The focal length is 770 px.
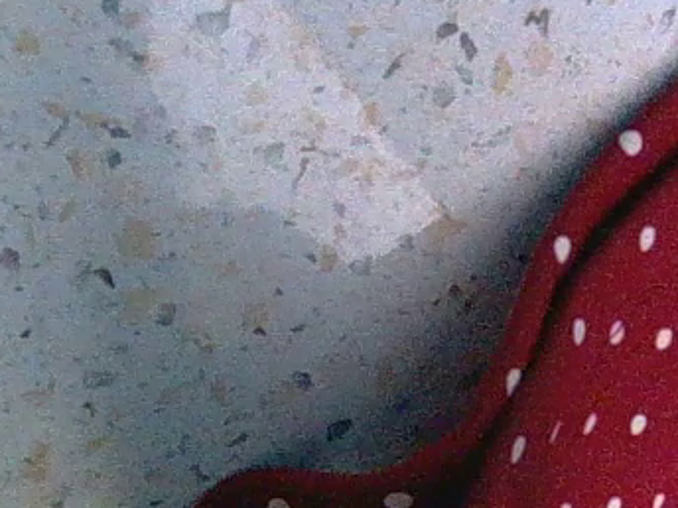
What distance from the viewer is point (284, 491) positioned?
8.4cm

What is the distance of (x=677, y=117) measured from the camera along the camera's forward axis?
0.094 meters

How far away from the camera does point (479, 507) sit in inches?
3.35

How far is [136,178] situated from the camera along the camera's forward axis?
7.4 cm

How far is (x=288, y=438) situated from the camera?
8.9 centimetres

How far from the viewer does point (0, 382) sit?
2.92 inches

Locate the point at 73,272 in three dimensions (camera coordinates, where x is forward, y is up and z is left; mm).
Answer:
(74, -2, 26)

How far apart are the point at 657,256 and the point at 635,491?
3.5 cm

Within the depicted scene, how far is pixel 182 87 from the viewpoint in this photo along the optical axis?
2.89 inches

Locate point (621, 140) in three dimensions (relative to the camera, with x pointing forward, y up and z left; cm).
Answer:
(9.2, 1.3, -3.3)

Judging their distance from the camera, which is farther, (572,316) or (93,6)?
(572,316)

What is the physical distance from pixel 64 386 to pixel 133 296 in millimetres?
12

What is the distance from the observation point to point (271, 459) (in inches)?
3.51

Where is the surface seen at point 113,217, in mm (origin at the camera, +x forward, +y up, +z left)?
(74, 3, 22)

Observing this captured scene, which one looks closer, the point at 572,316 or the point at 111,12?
the point at 111,12

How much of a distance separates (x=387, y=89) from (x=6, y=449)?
0.054 m

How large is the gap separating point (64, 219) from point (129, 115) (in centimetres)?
1.2

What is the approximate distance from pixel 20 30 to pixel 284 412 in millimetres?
48

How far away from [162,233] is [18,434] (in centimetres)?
2.5

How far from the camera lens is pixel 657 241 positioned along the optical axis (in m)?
0.095
